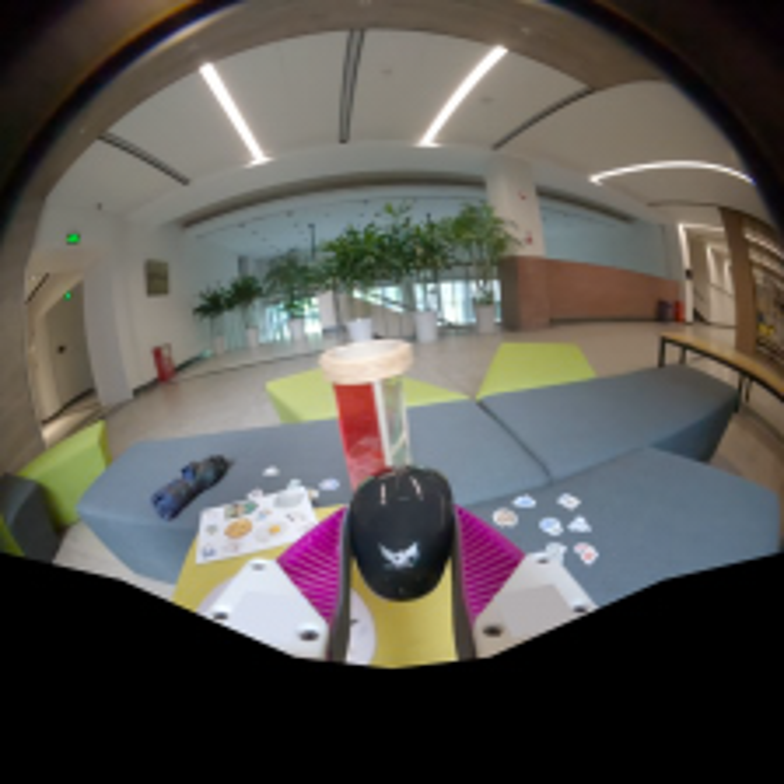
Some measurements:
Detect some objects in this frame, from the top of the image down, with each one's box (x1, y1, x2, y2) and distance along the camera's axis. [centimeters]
1. green potted plant: [448, 203, 518, 332]; 375.9 cm
2. green potted plant: [262, 252, 318, 340]; 550.2 cm
3. green potted plant: [228, 276, 266, 350]; 554.5 cm
4. green potted plant: [192, 287, 231, 354]; 548.1 cm
5. yellow-green ottoman: [476, 343, 595, 399]; 127.8 cm
6. yellow-green ottoman: [266, 368, 466, 424]; 117.0 cm
7. sticker sheet: [196, 486, 318, 564]; 42.8 cm
8. small sticker: [556, 494, 581, 511]; 44.4 cm
9. small sticker: [494, 508, 518, 528]; 45.1 cm
10. small sticker: [539, 518, 564, 536]; 40.2 cm
11. small sticker: [574, 542, 598, 567]; 33.6 cm
12. small sticker: [546, 542, 567, 560]; 35.4 cm

